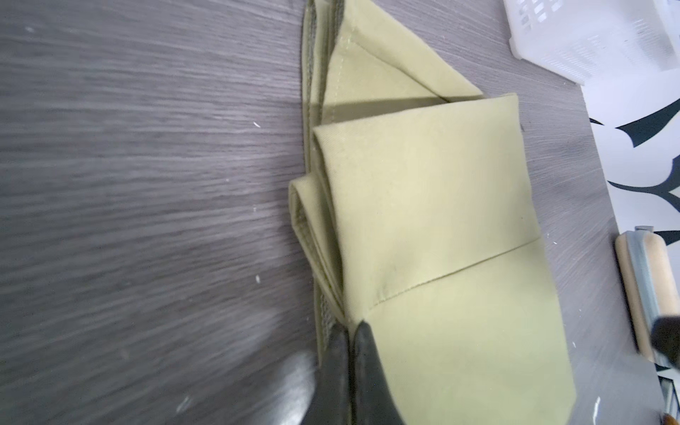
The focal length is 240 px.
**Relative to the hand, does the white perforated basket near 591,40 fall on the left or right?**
Right, no doubt.

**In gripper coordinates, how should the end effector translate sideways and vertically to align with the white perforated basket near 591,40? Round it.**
Move 25 cm to the right and 12 cm up.

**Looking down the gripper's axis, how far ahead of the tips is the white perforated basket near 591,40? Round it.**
Roughly 22 cm ahead of the tips.

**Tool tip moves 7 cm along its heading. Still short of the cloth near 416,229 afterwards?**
no

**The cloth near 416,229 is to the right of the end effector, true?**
yes

